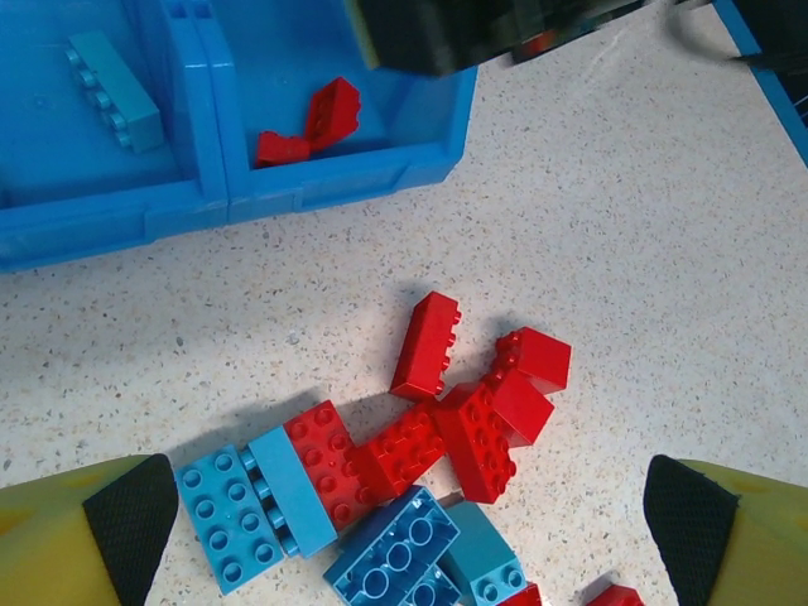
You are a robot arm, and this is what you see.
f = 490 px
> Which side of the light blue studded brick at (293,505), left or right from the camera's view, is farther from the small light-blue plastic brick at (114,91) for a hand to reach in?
Right
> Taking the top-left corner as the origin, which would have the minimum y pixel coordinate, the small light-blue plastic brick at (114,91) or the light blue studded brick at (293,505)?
The small light-blue plastic brick
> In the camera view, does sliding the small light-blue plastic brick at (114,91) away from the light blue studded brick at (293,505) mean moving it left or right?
Left
